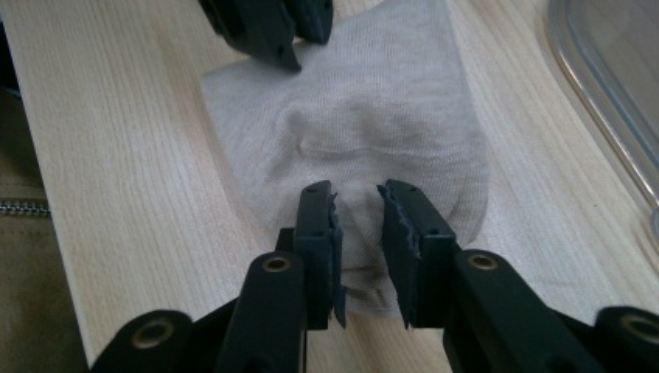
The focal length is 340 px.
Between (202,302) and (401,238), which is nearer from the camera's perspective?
(401,238)

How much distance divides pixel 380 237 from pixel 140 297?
85mm

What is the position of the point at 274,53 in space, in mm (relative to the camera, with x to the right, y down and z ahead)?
(-15, -37, 94)

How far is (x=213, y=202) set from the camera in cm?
12.1

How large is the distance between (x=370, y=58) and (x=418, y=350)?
3.73 inches

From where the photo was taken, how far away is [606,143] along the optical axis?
123mm

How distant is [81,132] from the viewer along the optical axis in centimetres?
12.7

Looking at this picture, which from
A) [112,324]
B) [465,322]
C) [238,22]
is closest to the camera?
[465,322]

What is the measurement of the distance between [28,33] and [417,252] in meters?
0.173

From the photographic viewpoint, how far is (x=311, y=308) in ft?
0.228

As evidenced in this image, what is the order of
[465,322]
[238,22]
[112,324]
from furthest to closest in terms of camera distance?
[112,324] → [238,22] → [465,322]

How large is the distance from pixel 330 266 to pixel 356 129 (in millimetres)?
40

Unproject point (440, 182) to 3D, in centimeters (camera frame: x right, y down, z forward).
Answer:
(3.1, -0.1, 9.4)

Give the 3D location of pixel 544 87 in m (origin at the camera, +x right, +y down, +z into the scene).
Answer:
(0.083, -0.038, 0.128)

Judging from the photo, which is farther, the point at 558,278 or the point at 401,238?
the point at 558,278

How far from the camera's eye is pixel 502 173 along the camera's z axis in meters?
0.122

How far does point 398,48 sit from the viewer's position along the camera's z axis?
4.04 inches

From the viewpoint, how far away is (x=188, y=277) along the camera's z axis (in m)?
0.116

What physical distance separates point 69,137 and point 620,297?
0.205 m

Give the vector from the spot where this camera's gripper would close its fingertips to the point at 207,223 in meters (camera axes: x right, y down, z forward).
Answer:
(-0.052, 0.004, 0.007)

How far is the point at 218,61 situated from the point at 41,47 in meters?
0.073

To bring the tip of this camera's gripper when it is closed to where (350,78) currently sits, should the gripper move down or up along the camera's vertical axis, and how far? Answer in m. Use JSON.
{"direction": "up", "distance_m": 0.041}

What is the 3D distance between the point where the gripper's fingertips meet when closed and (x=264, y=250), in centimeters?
3.4

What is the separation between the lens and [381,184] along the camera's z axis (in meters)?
0.094

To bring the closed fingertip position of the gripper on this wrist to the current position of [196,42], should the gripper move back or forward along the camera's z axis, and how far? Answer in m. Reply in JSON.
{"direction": "forward", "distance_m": 0.022}

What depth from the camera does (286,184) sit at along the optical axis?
0.318 ft

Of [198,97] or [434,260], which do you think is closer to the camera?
[434,260]
